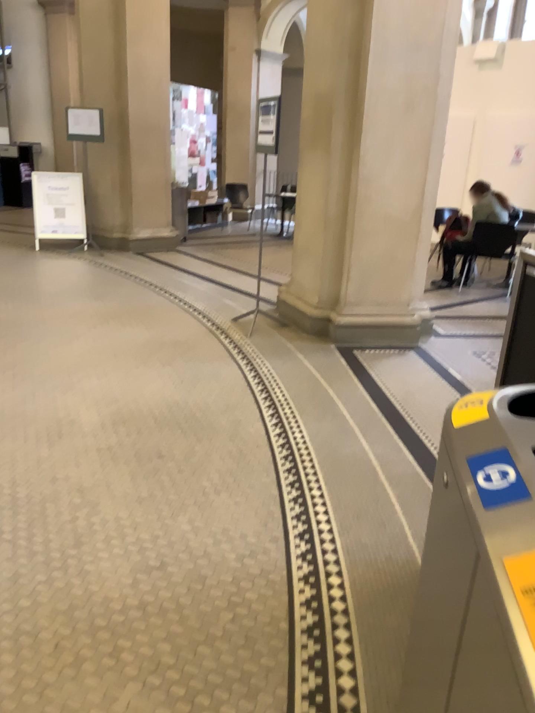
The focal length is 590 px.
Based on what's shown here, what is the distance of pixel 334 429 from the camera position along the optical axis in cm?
330

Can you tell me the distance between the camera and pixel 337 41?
171 inches

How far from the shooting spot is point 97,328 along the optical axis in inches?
187

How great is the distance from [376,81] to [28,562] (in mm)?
3776

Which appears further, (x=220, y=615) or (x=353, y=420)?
(x=353, y=420)

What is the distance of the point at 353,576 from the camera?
215 centimetres

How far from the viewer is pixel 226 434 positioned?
3.18 m

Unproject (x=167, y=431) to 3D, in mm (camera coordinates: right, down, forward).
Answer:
(-547, 417, 3178)

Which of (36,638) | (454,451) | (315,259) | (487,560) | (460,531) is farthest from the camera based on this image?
(315,259)

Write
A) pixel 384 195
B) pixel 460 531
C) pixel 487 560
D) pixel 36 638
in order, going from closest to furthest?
pixel 487 560 → pixel 460 531 → pixel 36 638 → pixel 384 195

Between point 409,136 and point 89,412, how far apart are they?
3.00 meters

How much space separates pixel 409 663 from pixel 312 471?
1.57 m

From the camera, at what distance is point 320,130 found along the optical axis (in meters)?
4.64

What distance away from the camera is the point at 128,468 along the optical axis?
281cm

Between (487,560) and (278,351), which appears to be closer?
(487,560)

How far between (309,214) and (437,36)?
1559mm

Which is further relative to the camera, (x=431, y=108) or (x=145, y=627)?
(x=431, y=108)

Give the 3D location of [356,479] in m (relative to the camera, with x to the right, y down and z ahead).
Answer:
(0.42, 0.59, 2.81)

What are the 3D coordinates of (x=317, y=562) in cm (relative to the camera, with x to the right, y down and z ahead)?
(19, 79, 223)

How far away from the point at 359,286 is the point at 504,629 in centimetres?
415

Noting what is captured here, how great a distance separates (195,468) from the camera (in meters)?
2.84

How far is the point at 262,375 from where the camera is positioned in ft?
13.1

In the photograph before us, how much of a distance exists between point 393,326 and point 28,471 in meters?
3.06
